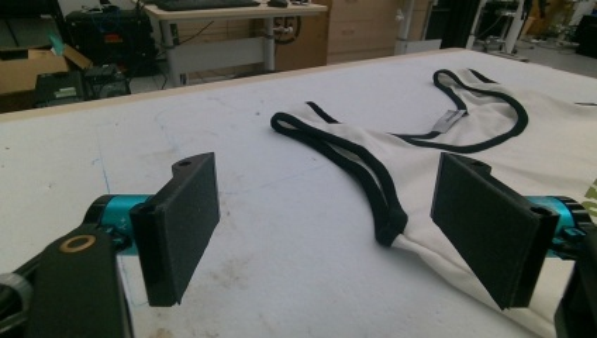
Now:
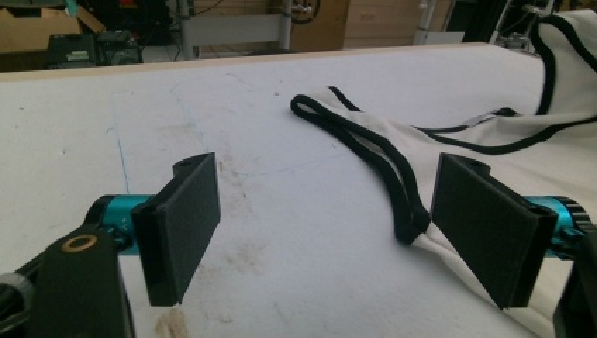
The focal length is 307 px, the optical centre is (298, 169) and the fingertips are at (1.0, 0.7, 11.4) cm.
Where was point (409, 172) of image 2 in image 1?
[386, 177]
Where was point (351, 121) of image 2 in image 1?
[329, 133]
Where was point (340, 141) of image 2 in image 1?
[319, 153]
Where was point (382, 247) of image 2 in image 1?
[363, 251]
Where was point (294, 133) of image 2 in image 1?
[275, 149]
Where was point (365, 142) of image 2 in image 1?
[344, 152]
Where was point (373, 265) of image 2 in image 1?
[355, 269]
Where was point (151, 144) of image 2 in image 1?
[136, 171]
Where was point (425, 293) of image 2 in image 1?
[406, 292]
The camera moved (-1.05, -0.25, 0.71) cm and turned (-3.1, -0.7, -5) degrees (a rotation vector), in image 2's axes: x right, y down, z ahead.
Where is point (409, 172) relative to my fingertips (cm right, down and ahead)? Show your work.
Same point in image 1: (386, 177)
Lens distortion: small
Without the rotation = (386, 177) rotated by (3.1, 0.7, 5) degrees = (390, 168)
Parallax in x = 390 - 409 = -19 px
Pixels from centre = 390 - 298 = 92 px
Depth = (focal length * move right - pixels from centre * move ahead) / parallax = (307 * (-1.05) - 92 * 0.71) / (-19) = (-322.35 - 65.32) / (-19) = -387.67 / (-19) = 20.4 cm
Right of the camera = (x - centre x) * depth / focal length = (409 - 298) * 20.4 / 307 = 7.4 cm
Down from the camera = (y - centre y) * depth / focal length = (172 - 169) * 20.4 / 307 = 0.2 cm
Offset = (right, down, depth) - fingertips = (7.4, 0.2, 20.4) - (1.0, 0.7, 11.4) = (6.4, -0.5, 9.0) cm
If I closed now, would that point be between the fingertips? no
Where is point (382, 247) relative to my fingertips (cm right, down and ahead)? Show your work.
Same point in image 1: (363, 251)
Lens distortion: small
Without the rotation = (363, 251) rotated by (3.1, 0.7, 5) degrees = (359, 239)
Parallax in x = 359 - 382 = -23 px
Pixels from centre = 359 - 298 = 61 px
Depth = (focal length * move right - pixels from centre * move ahead) / parallax = (307 * (-1.05) - 61 * 0.71) / (-23) = (-322.35 - 43.31) / (-23) = -365.66 / (-23) = 15.9 cm
Right of the camera = (x - centre x) * depth / focal length = (382 - 298) * 15.9 / 307 = 4.4 cm
Down from the camera = (y - centre y) * depth / focal length = (247 - 169) * 15.9 / 307 = 4.0 cm
Offset = (right, down, depth) - fingertips = (4.4, 4.0, 15.9) - (1.0, 0.7, 11.4) = (3.4, 3.3, 4.5) cm
If I closed now, would that point be between the fingertips? no
